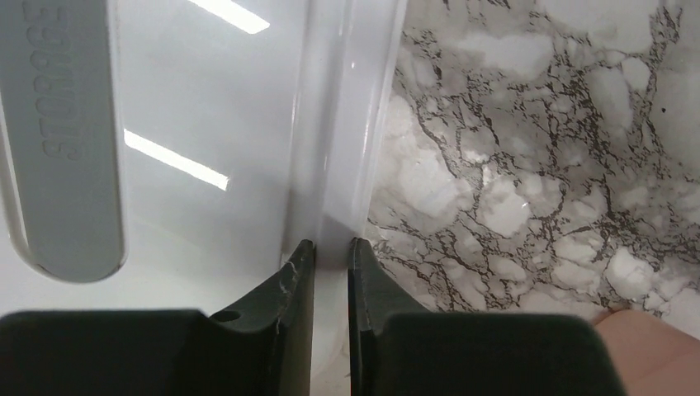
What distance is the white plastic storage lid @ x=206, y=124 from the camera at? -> 13.4 cm
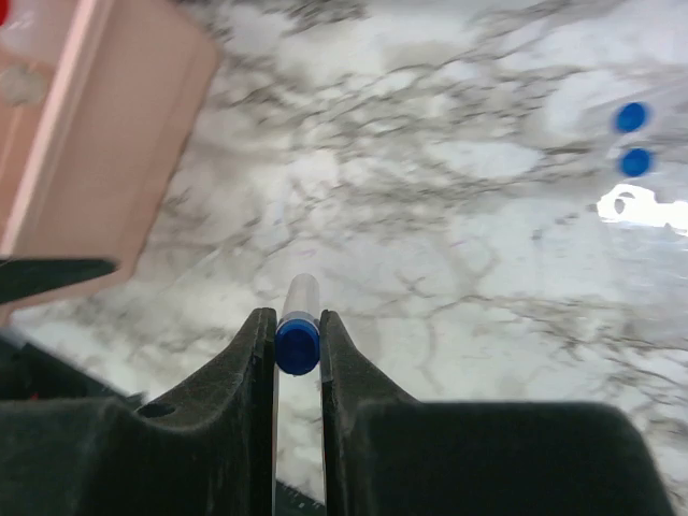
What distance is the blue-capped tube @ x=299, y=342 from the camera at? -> 12.4 cm
